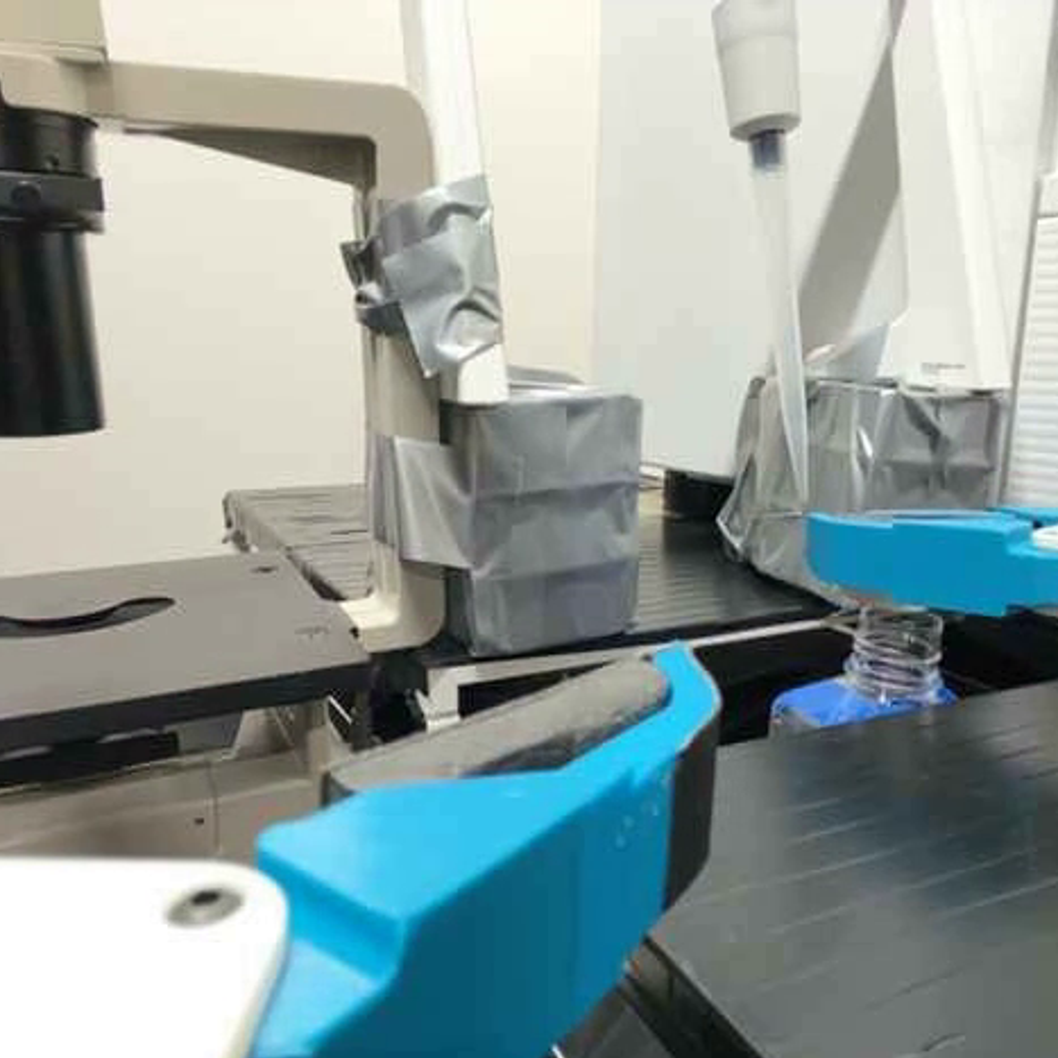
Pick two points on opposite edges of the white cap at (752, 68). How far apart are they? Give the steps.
Physical size ≈ 3.2 cm
Edges: (721, 70), (798, 67)
Size in pixels = √((798 − 721)² + (70 − 67)²) = 77 px
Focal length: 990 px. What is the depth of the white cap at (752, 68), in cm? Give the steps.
Depth = focal length × physical size / size in pixels = 990 × 3.2 / 77 = 41.1 cm
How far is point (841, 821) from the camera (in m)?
0.292
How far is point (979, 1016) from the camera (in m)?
0.212
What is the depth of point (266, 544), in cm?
72.4
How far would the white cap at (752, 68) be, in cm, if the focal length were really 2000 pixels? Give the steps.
Depth = focal length × physical size / size in pixels = 2000 × 3.2 / 77 = 83.1 cm
